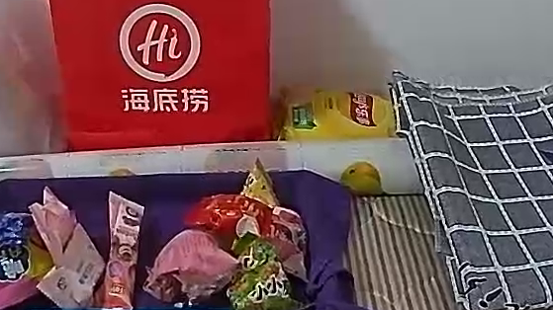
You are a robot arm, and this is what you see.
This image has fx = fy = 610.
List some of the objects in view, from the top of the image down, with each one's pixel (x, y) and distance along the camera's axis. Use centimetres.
1. yellow snack bag: [317, 115], 70.1 cm
2. snack packet: [226, 216], 49.5 cm
3. snack packet: [289, 238], 52.6 cm
4. snack packet: [192, 267], 46.3 cm
5. snack packet: [78, 267], 47.4 cm

